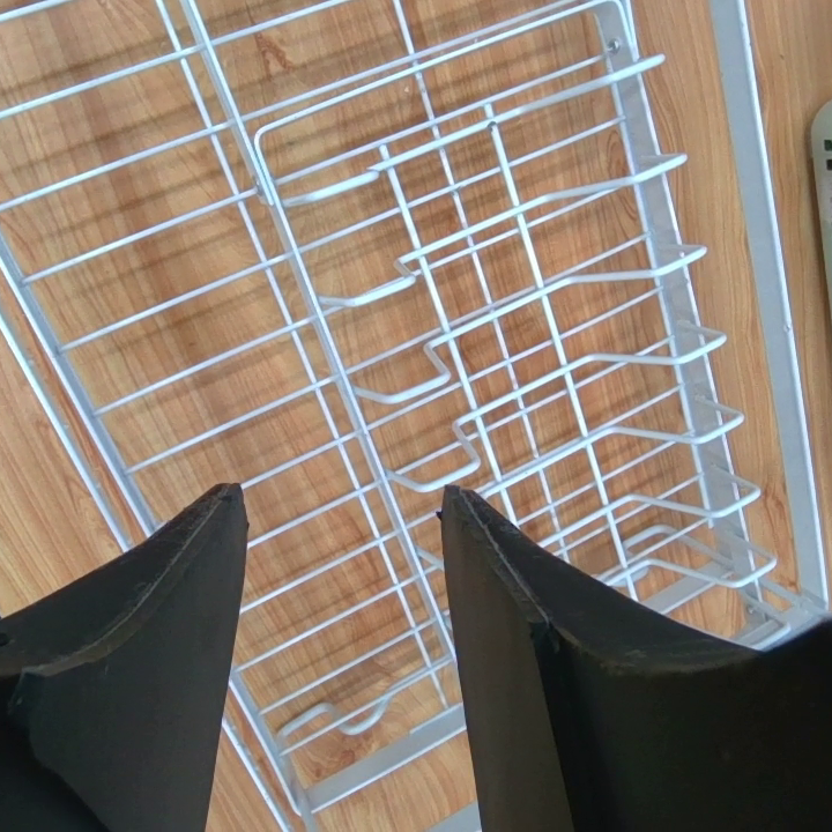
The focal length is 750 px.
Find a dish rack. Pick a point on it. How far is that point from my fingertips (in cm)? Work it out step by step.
Where the fingertips would meet: at (344, 499), depth ≈ 14.9 cm
Dish rack: at (406, 325), depth ≈ 35.8 cm
Forward = object depth - fingertip depth = 35.8 - 14.9 = 20.9 cm
Right of the fingertips ≈ 2.9 cm
Down from the fingertips ≈ -5.9 cm
Total distance = √(forward² + right² + down²) = √(20.9² + 2.9² + (-5.9)²) = 21.9 cm
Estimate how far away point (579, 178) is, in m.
0.371
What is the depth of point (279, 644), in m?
0.377
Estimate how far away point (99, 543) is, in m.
0.338
